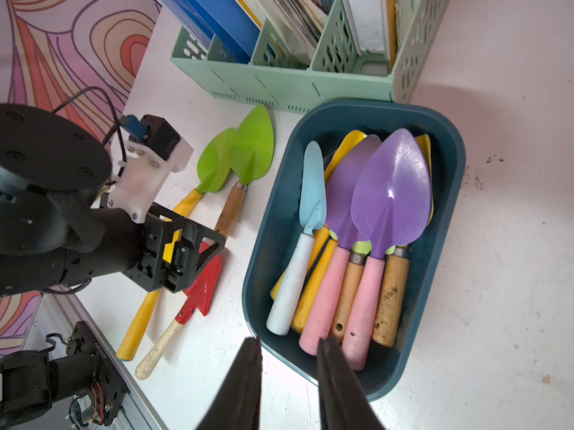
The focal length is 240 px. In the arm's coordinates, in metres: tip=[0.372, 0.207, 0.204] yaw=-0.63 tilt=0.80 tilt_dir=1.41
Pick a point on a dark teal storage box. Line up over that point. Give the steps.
Dark teal storage box: at (271, 223)
Spot straight below the gripper: (364, 307)
Gap right in the image ≈ -0.095 m
Gap up in the image ≈ 0.081 m
Image right, in the arm's axes = (cos(yaw), sin(yaw)) = (cos(-0.63), sin(-0.63)) = (0.808, -0.589)
Image up, in the arm's axes = (-sin(yaw), cos(yaw)) = (0.589, 0.808)
Move = gap right * image right + gap up * image up = -0.095 * (0.808, -0.589) + 0.081 * (0.589, 0.808) = (-0.029, 0.121) m
Target = tip + move = (0.372, 0.207) + (-0.029, 0.121) = (0.343, 0.328) m
Length of the move = sqrt((-0.029)^2 + 0.121^2) = 0.124 m
Already lined up (within 0.02 m)? 0.124 >= 0.02, so no
